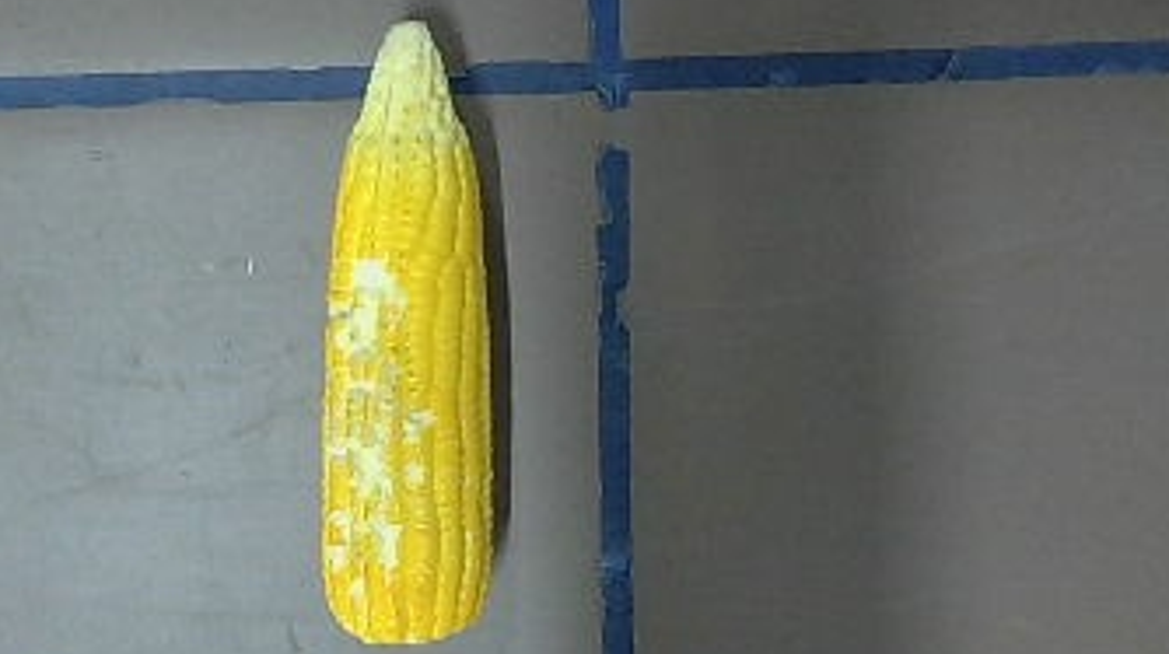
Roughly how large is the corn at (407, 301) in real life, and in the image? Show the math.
Physical size ≈ 18.1 cm
Edge pixels: (407, 22), (407, 641)
Apparent size = 641 - 22 = 619 px
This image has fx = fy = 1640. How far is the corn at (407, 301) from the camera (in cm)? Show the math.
Depth = focal length × physical size / apparent size = 1640 × 18.1 / 619 = 48.0 cm
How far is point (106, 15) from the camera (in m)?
0.497
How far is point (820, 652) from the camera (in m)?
0.535
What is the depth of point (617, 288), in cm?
51.2
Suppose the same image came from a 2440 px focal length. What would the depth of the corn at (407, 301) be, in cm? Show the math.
Depth = focal length × physical size / apparent size = 2440 × 18.1 / 619 = 71.3 cm
